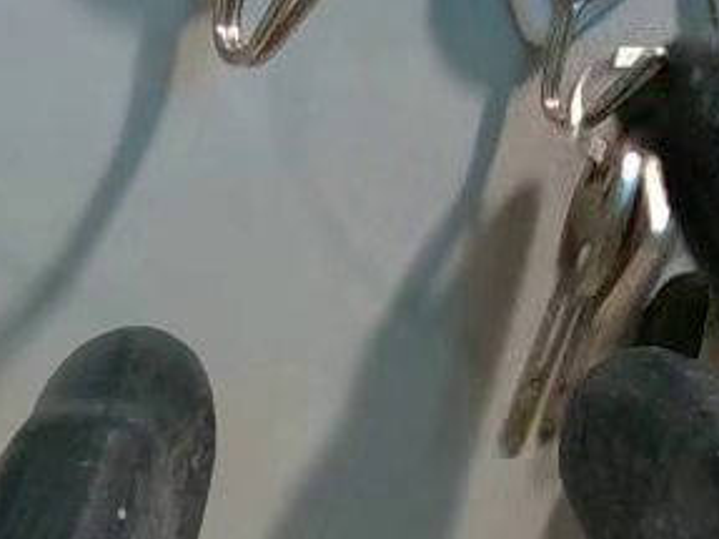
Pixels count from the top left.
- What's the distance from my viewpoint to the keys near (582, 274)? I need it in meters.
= 0.18
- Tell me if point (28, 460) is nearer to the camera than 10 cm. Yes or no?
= Yes.
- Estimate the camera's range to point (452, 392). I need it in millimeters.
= 196
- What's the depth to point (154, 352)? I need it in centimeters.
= 10
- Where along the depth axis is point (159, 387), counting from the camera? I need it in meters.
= 0.09
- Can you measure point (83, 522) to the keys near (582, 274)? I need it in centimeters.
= 12
